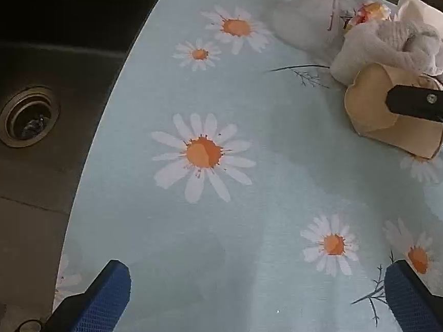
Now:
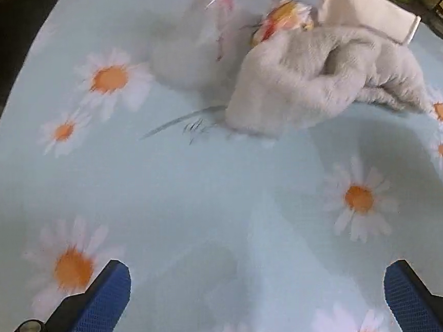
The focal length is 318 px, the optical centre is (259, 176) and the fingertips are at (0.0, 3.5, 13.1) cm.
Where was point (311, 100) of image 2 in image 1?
[397, 64]
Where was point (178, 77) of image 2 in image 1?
[292, 37]
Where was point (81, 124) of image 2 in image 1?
[214, 53]
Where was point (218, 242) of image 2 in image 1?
[322, 155]
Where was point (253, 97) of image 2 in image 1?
[356, 57]
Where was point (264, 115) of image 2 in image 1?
[361, 71]
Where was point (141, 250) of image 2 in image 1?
[263, 147]
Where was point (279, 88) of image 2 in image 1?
[377, 52]
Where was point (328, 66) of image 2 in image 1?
[406, 47]
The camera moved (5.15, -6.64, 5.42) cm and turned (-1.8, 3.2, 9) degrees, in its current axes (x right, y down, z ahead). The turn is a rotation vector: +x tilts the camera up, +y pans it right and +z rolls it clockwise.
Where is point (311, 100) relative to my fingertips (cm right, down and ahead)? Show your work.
Match in image 1: (397, 64)
Lens distortion: too large to triangulate
Estimated depth ≈ 16.3 cm
Right of the camera = (x - centre x) · depth / focal length = (311 - 259) · 16.3 / 318 = 2.7 cm
Down from the camera = (y - centre y) · depth / focal length = (100 - 176) · 16.3 / 318 = -3.9 cm
Offset = (right, down, depth) - fingertips = (2.7, -3.9, 16.3) - (0.0, 3.5, 13.1) = (2.7, -7.4, 3.2) cm
Between the fingers? no
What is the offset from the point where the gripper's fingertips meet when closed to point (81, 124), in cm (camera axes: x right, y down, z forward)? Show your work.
Match in image 1: (214, 53)
Lens distortion: too large to triangulate
Estimated depth ≈ 18.4 cm
Right of the camera ≈ -11.7 cm
Down from the camera ≈ -3.4 cm
Offset = (right, down, depth) - fingertips = (-11.7, -3.4, 18.4) - (0.0, 3.5, 13.1) = (-11.7, -6.9, 5.3) cm
Between the fingers? no
